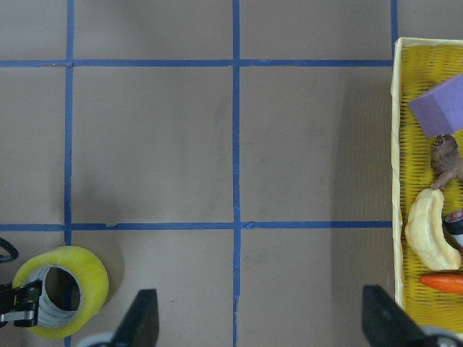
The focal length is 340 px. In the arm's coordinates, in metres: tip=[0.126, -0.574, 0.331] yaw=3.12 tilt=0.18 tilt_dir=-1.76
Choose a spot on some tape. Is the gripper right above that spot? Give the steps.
Tape: pixel (58, 323)
Spot straight below the gripper: (236, 231)
Gap right in the picture ≈ -0.241 m
Gap up in the picture ≈ -0.115 m
Picture right, in the arm's axes = (cos(yaw), sin(yaw)) = (cos(3.12), sin(3.12)) = (-1.000, 0.022)
Picture up, in the arm's axes = (-sin(yaw), cos(yaw)) = (-0.022, -1.000)
Move = gap right · picture right + gap up · picture up = -0.241 · (-1.000, 0.022) + (-0.115) · (-0.022, -1.000) = (0.244, 0.110) m
Target = tip + move = (0.126, -0.574) + (0.244, 0.110) = (0.370, -0.464) m
Length of the move = √(0.244² + 0.110²) = 0.268 m
Lined up (within 0.02 m)? 0.268 ≥ 0.02, so no
